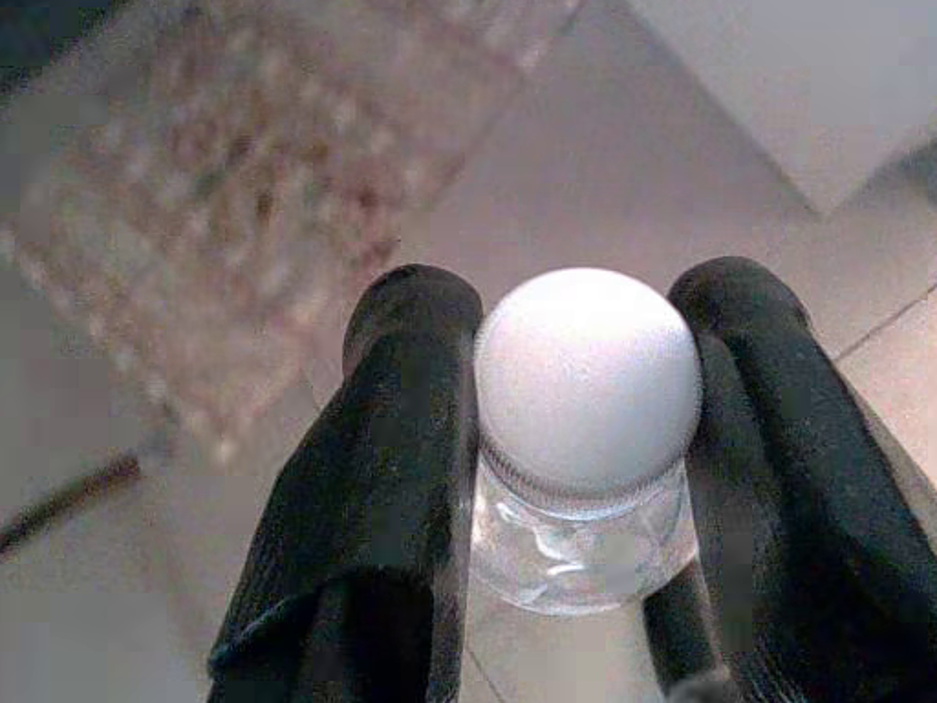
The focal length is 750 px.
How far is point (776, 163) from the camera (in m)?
0.678
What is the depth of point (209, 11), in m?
0.804
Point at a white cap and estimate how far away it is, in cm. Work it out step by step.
Position in the image: (588, 370)
Edge pixels: (588, 270), (588, 498)
Span in the image = 498 − 270 = 228 px
Real span ≈ 2.7 cm
Distance from the camera = focal length × real span ÷ span in the image = 750 × 2.7 ÷ 228 = 8.9 cm
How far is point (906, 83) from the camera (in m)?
0.431
